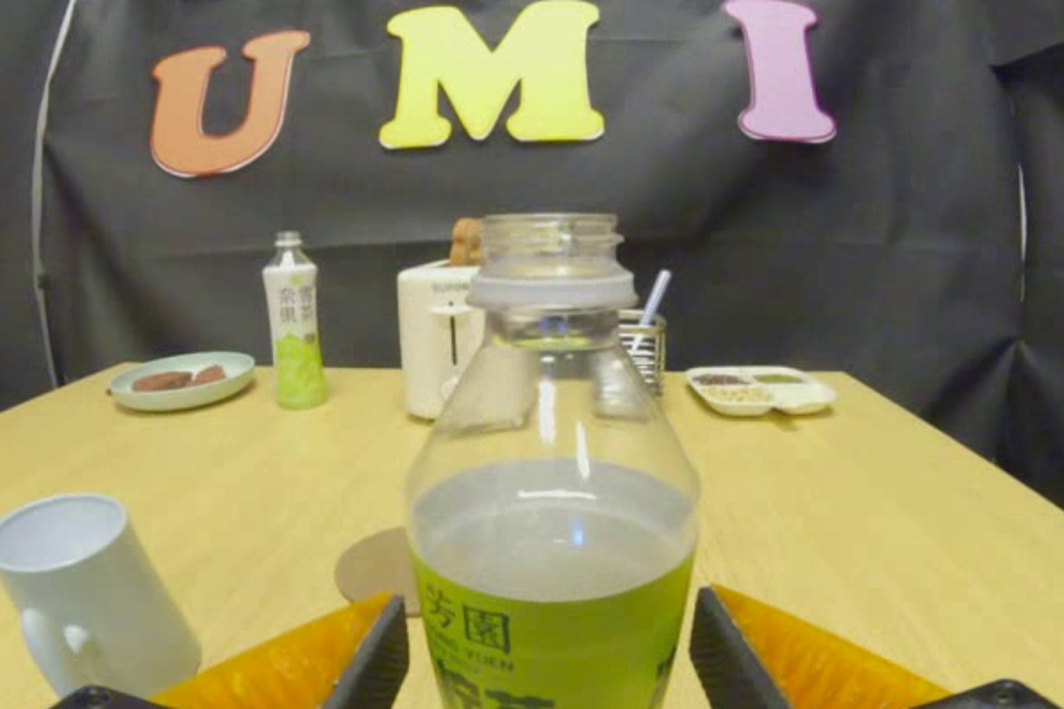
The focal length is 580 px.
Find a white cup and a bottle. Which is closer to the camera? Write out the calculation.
White cup: at (90, 570), depth ~ 13.8 cm
Bottle: at (550, 486), depth ~ 9.9 cm
Comparison: 9.9 < 13.8
Closer: bottle
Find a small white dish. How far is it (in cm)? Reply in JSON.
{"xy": [154, 400], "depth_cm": 54.0}
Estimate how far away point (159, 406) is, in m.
0.54
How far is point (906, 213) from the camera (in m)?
0.70
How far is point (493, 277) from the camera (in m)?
0.11
